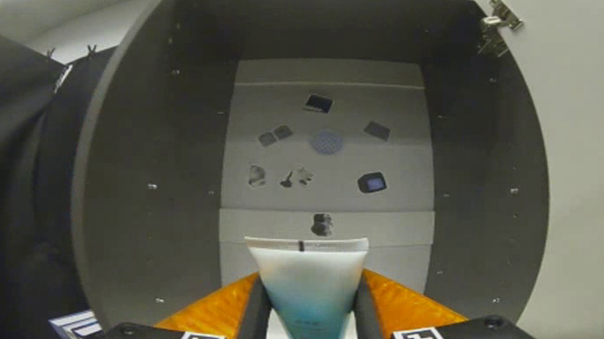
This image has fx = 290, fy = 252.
Q1. Depth to the spot at (81, 149), please. In cm, please.
A1. It's roughly 18.3 cm from the lens.

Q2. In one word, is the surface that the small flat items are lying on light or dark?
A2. Light

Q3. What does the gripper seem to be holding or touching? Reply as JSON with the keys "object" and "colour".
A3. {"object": "a smooth item that narrows towards the bottom of the view", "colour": "white and pale blue"}

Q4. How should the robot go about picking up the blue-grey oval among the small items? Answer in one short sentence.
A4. Come down slowly from above and grip it gently by its edges, without knocking the items around it.

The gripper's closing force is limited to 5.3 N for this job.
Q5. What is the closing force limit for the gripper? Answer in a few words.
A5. 5.3 N

Q6. Estimate the distance that separates the spot at (326, 146) and the spot at (99, 189). In cm, please.
A6. That's roughly 39.8 cm.

Q7. Guess how far the spot at (284, 15) is from the lens. In cm, please.
A7. About 37.6 cm from the camera.

Q8. Which one's further back, the spot at (152, 198) or the spot at (326, 146)?
A8. the spot at (326, 146)

